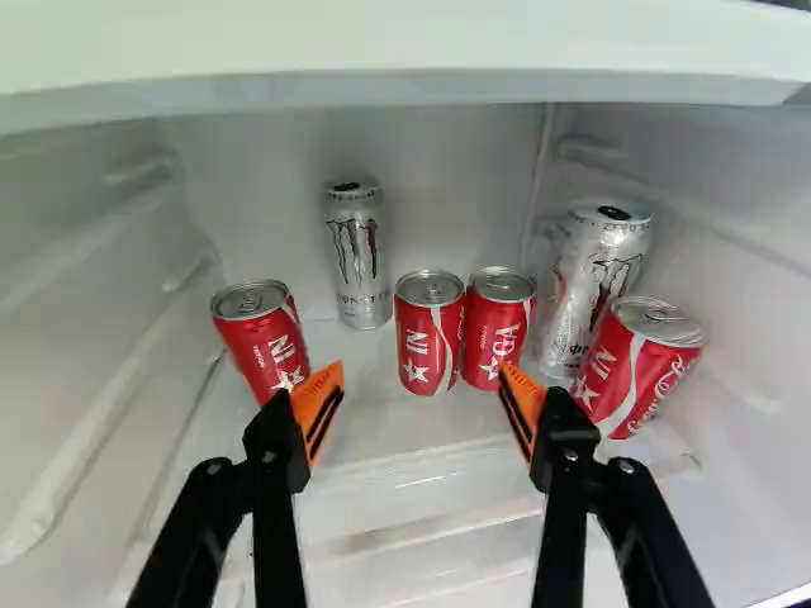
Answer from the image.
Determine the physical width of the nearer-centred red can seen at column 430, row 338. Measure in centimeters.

5.5 cm

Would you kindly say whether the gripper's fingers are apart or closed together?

The gripper's fingers are apart, with a gap between them.

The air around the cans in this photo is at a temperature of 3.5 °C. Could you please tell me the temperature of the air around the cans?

3.5 °C

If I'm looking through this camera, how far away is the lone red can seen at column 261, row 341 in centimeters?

22.0 cm

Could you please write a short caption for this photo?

A gripper with two fingers reaches towards red and silver drink cans on a white shelf.

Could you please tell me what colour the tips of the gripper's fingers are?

Orange

